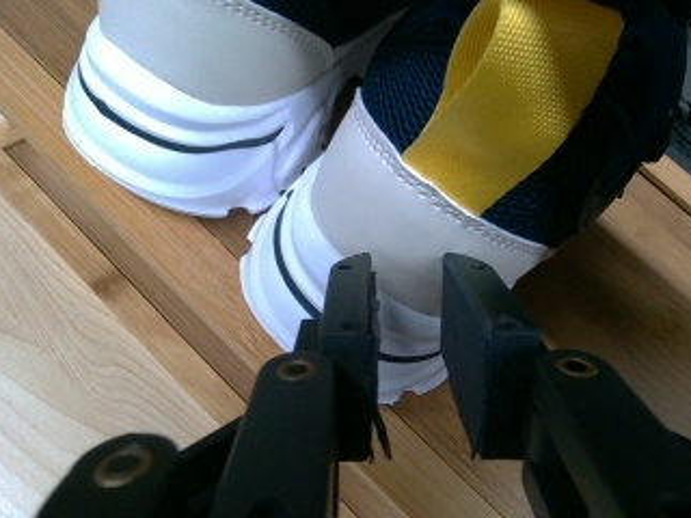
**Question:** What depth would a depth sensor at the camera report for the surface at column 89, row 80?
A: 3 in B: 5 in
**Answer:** B

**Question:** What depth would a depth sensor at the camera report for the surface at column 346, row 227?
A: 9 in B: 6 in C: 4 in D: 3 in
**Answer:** C

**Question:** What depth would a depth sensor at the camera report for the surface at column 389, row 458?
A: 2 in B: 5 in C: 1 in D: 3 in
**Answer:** B

